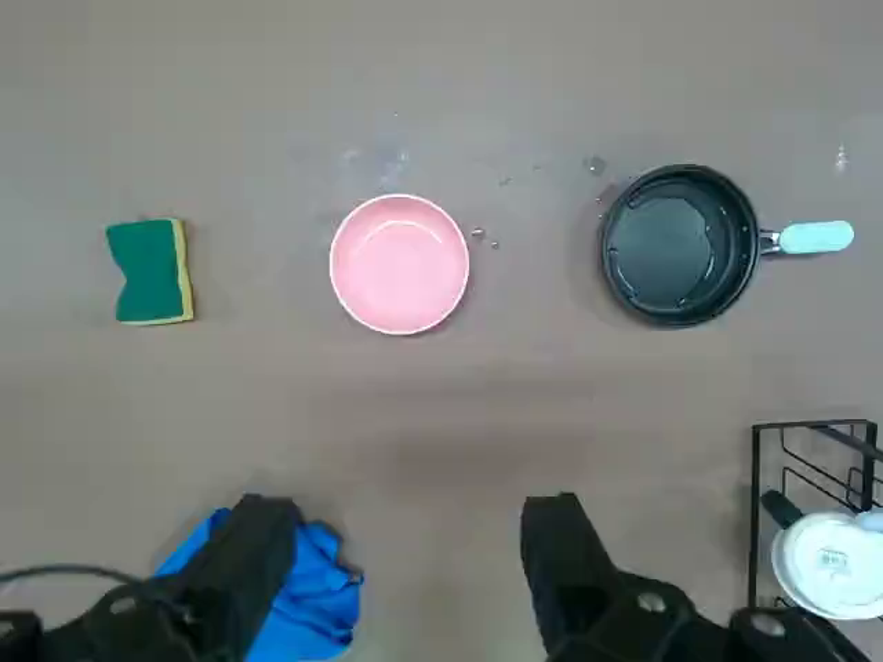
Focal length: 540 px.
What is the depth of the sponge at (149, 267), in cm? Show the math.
True size ≈ 10.3 cm
Edges: (144, 221), (156, 322)
Size in the image = √((156 − 144)² + (322 − 221)²) = 102 px
Depth = focal length × true size / size in the image = 540 × 10.3 / 102 = 54.5 cm
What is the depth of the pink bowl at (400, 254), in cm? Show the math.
True size ≈ 13.6 cm
Edges: (399, 195), (399, 334)
Size in the image = 334 − 195 = 139 px
Depth = focal length × true size / size in the image = 540 × 13.6 / 139 = 52.8 cm
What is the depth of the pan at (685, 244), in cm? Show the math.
True size ≈ 14.4 cm
Edges: (680, 164), (746, 285)
Size in the image = √((746 − 680)² + (285 − 164)²) = 138 px
Depth = focal length × true size / size in the image = 540 × 14.4 / 138 = 56.3 cm
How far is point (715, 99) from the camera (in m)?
0.55
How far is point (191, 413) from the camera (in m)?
0.59
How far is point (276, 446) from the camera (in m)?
0.59
